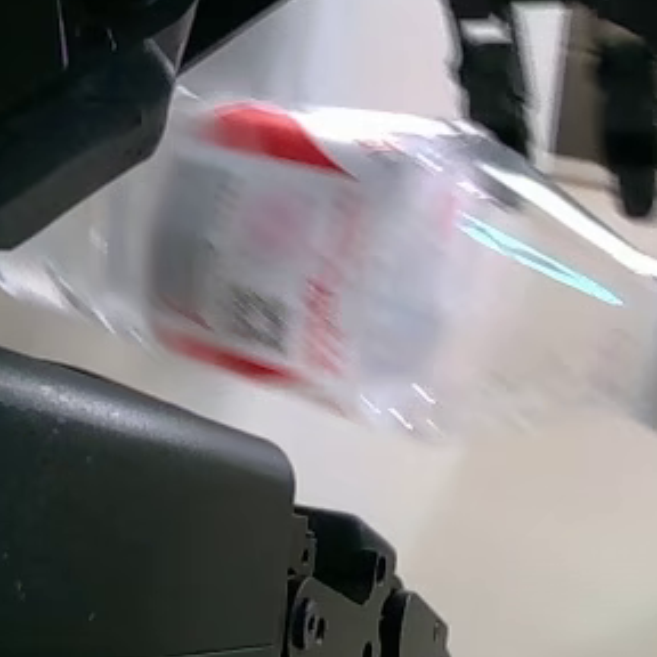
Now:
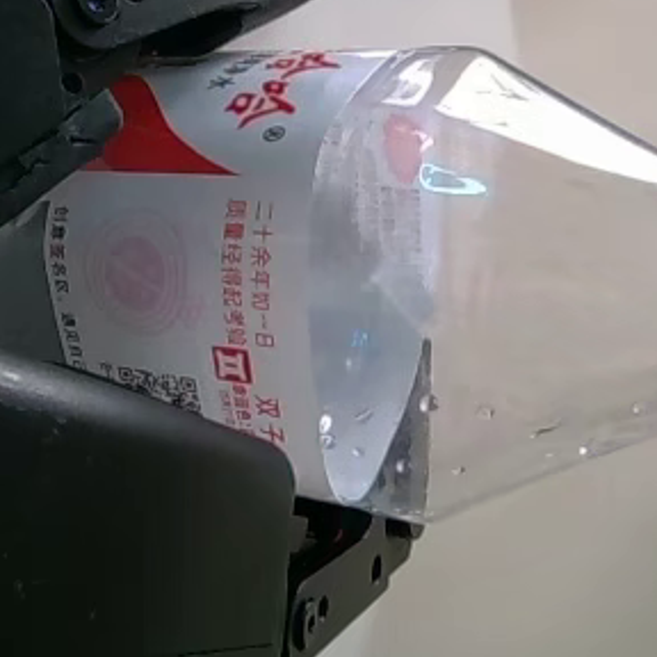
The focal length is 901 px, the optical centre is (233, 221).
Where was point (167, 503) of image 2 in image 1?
on the gripper
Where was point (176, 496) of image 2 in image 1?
on the gripper
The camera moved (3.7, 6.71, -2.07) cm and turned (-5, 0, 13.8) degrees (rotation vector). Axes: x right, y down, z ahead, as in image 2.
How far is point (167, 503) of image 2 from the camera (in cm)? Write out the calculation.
In image 1: it moves with the camera, so can't triangulate
Depth ~ 7.4 cm
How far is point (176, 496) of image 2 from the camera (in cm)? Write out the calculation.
In image 1: it moves with the camera, so can't triangulate
Depth ~ 7.5 cm
